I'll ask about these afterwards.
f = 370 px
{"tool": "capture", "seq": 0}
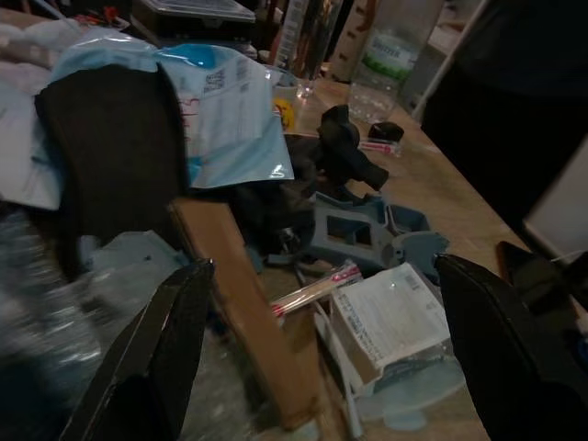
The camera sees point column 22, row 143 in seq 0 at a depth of two hundred twenty-four millimetres.
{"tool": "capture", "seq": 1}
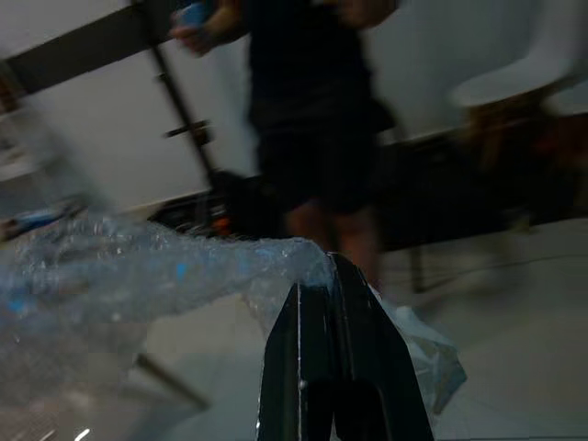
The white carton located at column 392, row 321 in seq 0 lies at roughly two hundred fifteen millimetres from the camera.
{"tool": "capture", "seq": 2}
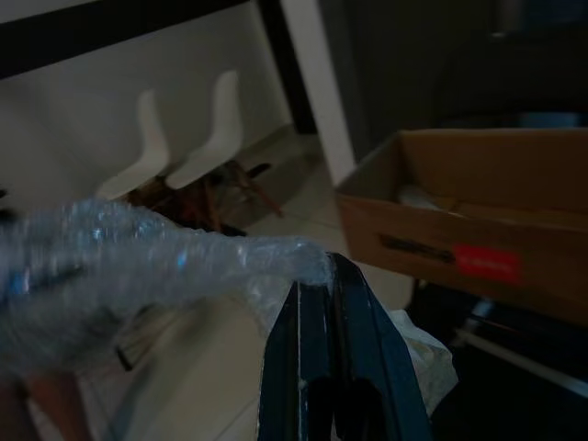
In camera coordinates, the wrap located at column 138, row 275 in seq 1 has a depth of one hundred twenty-five millimetres.
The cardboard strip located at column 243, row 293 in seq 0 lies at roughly one hundred ninety millimetres from the camera.
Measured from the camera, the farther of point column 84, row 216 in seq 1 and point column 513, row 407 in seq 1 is point column 513, row 407 in seq 1.
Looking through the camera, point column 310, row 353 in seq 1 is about seventy-three millimetres away.
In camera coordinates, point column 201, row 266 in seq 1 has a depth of one hundred nineteen millimetres.
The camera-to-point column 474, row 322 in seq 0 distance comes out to eighty-five millimetres.
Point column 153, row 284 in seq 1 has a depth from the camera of one hundred twenty-one millimetres.
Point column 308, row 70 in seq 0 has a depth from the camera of five hundred ninety-three millimetres.
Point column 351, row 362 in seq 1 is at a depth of seventy millimetres.
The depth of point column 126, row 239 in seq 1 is one hundred forty-one millimetres.
